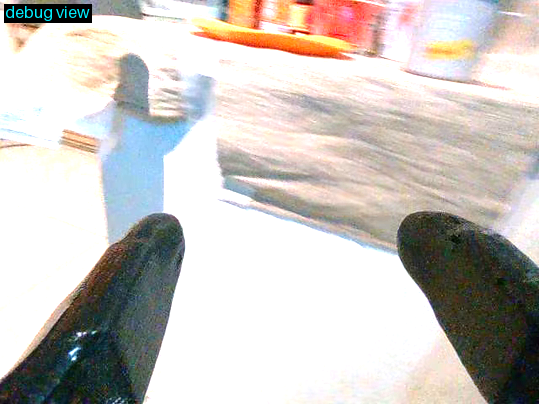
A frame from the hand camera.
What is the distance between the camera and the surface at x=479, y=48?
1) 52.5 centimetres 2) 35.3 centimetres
2) 35.3 centimetres
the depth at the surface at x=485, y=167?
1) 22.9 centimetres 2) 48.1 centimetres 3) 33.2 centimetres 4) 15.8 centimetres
3) 33.2 centimetres
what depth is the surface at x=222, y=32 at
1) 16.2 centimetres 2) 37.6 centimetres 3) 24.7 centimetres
2) 37.6 centimetres
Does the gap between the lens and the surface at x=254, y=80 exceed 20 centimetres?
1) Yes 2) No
1) Yes
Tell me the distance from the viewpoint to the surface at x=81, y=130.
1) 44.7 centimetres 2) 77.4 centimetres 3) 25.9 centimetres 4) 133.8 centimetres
1) 44.7 centimetres
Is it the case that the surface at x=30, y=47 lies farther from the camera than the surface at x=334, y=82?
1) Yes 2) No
1) Yes
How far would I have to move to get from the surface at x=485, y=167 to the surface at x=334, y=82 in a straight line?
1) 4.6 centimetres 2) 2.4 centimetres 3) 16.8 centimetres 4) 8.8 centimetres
3) 16.8 centimetres
